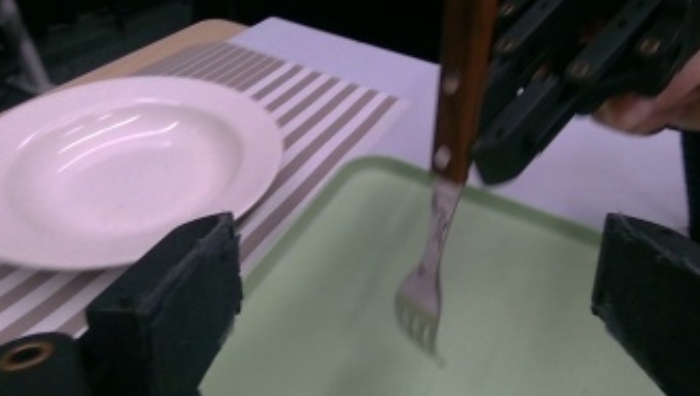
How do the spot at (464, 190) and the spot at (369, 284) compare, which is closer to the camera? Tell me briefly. That's the spot at (369, 284).
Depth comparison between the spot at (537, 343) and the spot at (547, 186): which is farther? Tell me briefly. The spot at (547, 186) is more distant.
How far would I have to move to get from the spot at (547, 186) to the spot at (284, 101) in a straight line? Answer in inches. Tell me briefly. About 10.1 inches, straight-line.
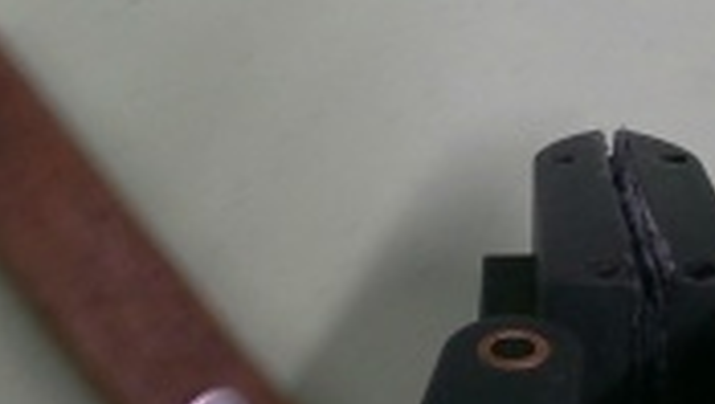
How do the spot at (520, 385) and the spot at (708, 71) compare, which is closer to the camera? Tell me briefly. That's the spot at (520, 385).
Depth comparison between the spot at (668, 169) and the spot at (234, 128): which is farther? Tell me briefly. The spot at (234, 128) is more distant.
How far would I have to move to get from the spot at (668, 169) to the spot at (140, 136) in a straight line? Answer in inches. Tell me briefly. About 2.7 inches, straight-line.
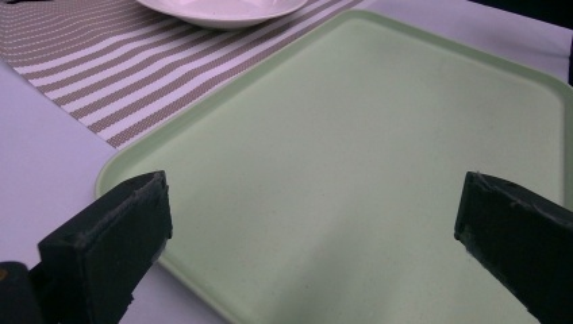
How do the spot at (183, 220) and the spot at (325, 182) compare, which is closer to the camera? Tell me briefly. That's the spot at (183, 220).
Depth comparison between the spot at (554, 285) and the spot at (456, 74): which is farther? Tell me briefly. The spot at (456, 74) is more distant.
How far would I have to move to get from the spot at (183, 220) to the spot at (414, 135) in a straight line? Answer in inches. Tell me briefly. About 7.5 inches, straight-line.
